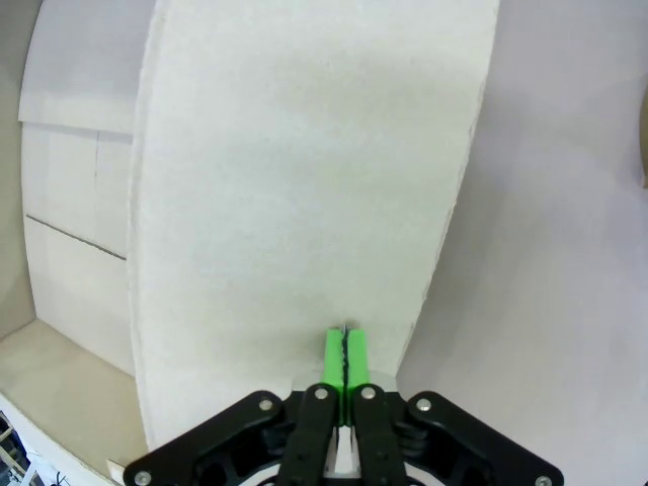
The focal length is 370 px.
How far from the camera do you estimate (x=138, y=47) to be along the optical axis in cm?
19.7

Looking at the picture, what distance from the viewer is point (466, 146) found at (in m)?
0.113

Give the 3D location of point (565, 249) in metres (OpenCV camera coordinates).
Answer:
(0.143, -0.001, 0.182)

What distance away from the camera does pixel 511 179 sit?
0.179 m

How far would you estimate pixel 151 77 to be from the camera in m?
0.098

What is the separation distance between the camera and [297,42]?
0.098 m

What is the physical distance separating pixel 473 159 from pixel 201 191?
14.2 cm

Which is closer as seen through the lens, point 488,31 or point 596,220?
point 488,31

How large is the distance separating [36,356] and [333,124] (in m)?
0.364

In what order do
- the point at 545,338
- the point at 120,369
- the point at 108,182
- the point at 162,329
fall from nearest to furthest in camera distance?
the point at 162,329 < the point at 545,338 < the point at 108,182 < the point at 120,369

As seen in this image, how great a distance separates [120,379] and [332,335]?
26.4 cm

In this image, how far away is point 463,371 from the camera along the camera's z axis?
220 mm

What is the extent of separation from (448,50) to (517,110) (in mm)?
93

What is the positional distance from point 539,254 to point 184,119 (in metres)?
0.195

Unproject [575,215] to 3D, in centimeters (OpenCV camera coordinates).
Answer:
(14.6, -2.1, 17.5)

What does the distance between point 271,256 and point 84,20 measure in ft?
0.861

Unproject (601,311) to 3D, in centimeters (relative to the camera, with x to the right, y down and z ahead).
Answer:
(18.2, 3.9, 18.6)

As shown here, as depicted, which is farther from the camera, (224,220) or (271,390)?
(271,390)

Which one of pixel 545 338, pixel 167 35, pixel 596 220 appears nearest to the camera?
pixel 167 35

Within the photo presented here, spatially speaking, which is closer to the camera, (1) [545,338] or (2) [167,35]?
(2) [167,35]

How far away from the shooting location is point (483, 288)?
20.1 cm

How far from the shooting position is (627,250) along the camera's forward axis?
0.171 m

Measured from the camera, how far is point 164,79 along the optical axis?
0.099 m
